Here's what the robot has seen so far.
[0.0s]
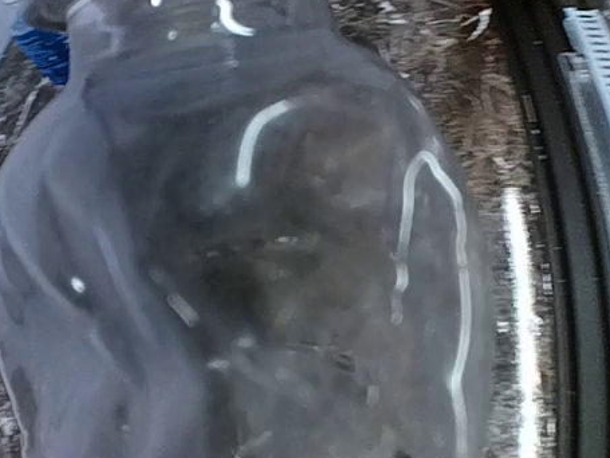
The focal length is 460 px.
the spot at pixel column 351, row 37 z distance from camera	17.5 inches.
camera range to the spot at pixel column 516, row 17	16.2 inches.
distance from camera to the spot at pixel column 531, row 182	13.4 inches.
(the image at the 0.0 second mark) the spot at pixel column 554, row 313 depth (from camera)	11.7 inches.
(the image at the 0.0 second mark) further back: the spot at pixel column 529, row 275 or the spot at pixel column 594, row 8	The spot at pixel column 594, row 8.
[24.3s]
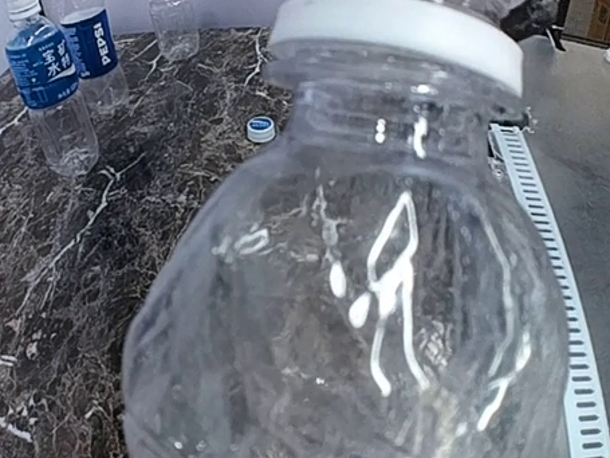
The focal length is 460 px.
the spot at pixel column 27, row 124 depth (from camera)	21.7 inches.
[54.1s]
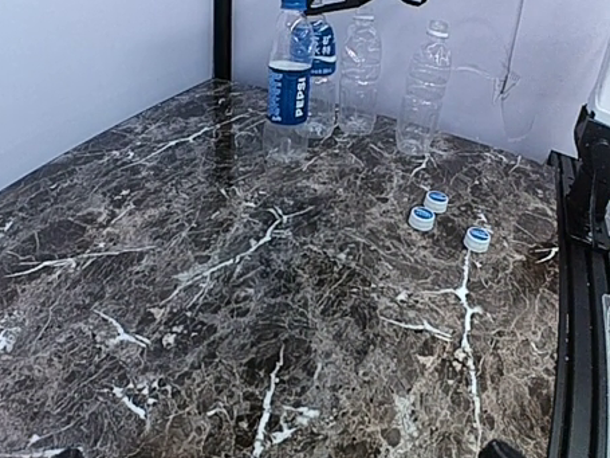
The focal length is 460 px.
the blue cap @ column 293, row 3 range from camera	20.3 inches.
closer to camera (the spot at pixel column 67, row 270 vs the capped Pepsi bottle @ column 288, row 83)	The spot at pixel column 67, row 270.
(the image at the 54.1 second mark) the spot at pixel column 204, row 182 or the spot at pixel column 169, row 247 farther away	The spot at pixel column 204, row 182.
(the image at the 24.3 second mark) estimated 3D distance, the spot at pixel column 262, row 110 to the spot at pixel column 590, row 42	26.5 inches.
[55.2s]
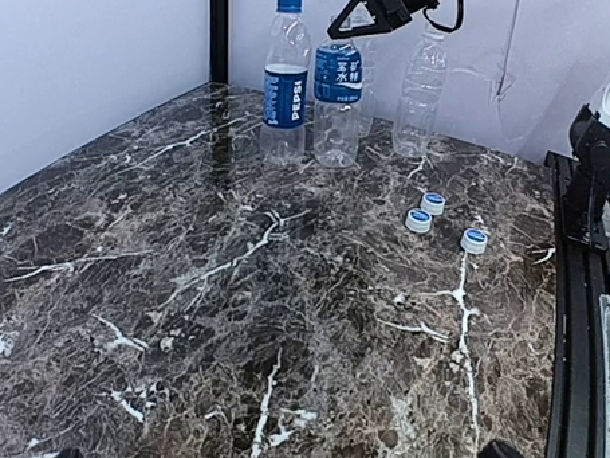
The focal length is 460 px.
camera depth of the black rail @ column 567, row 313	17.5 inches.
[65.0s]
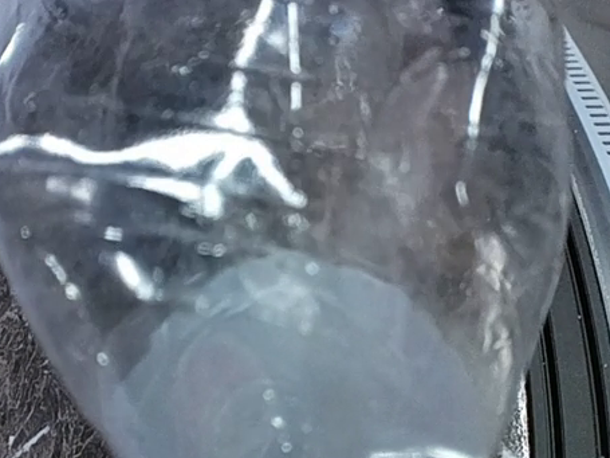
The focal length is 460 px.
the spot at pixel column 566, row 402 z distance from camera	8.8 inches.
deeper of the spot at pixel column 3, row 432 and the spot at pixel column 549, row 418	The spot at pixel column 3, row 432.
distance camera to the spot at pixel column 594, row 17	16.0 inches.
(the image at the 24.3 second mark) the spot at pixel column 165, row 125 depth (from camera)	20.7 inches.
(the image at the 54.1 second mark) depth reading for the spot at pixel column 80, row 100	26.2 inches.
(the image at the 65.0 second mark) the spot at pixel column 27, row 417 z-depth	11.3 inches.
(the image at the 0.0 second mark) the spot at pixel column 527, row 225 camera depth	12.9 inches.
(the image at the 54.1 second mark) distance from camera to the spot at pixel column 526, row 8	27.0 inches.
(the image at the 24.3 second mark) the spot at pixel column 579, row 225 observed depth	16.0 inches.
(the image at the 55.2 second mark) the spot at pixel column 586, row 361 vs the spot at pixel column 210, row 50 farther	The spot at pixel column 210, row 50.
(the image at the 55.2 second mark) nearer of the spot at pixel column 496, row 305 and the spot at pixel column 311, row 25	The spot at pixel column 496, row 305.
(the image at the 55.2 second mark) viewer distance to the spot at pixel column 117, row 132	28.3 inches.
